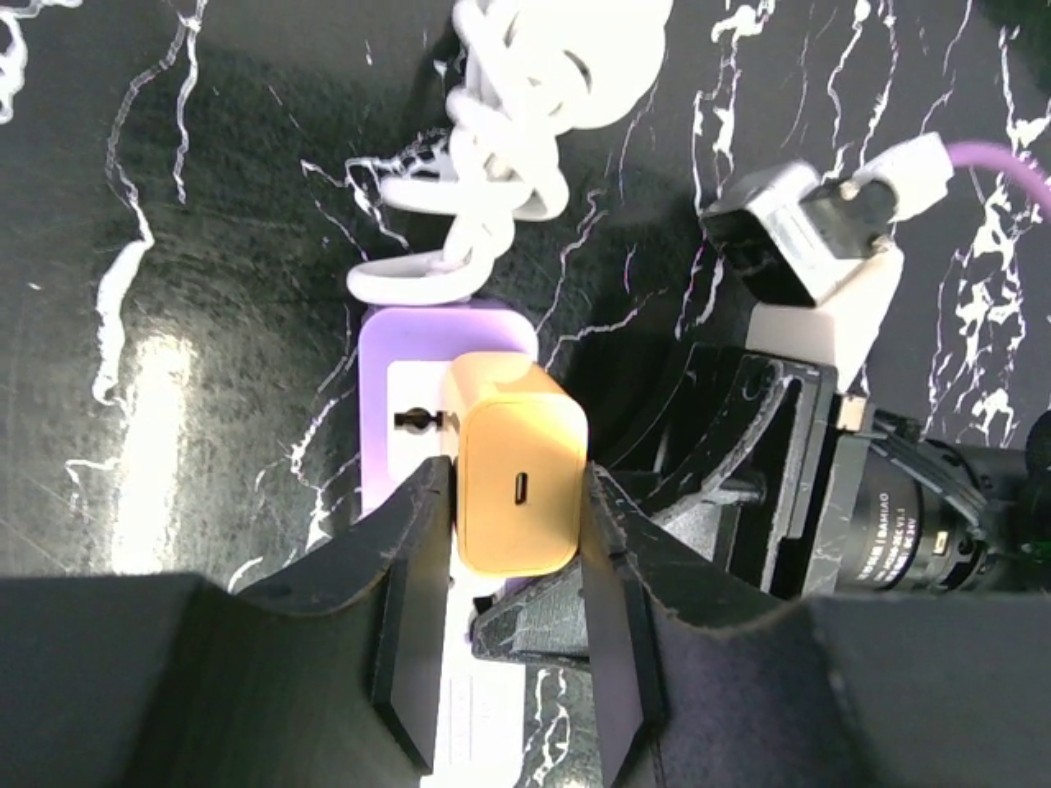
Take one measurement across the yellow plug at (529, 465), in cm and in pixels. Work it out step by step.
True size ≈ 2.7 cm
Opposite edges: (456, 463), (584, 467)
Apparent size = √((584 − 456)² + (467 − 463)²) = 128 px
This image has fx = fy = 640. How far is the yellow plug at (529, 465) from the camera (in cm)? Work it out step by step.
Distance = focal length × true size ÷ apparent size = 640 × 2.7 ÷ 128 = 13.5 cm
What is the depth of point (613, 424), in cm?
24.6
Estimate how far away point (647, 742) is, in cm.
7.5
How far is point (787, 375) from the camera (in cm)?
17.2
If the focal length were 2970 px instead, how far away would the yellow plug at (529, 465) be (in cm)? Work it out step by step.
Distance = focal length × true size ÷ apparent size = 2970 × 2.7 ÷ 128 = 62.6 cm
